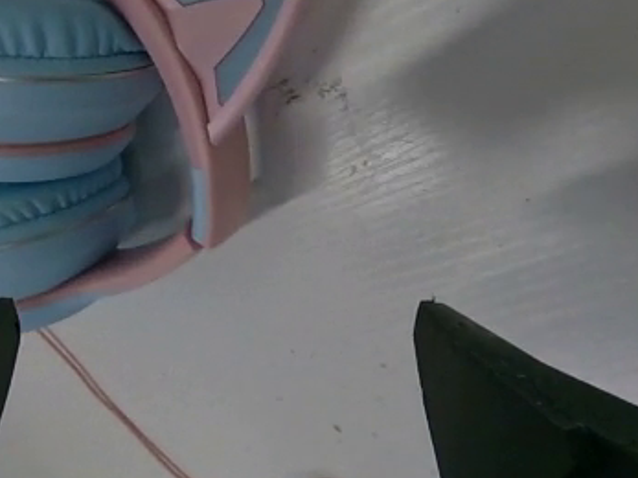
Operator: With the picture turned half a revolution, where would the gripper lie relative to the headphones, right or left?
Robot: Left.
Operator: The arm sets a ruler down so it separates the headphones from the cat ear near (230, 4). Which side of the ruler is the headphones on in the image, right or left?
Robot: Left.
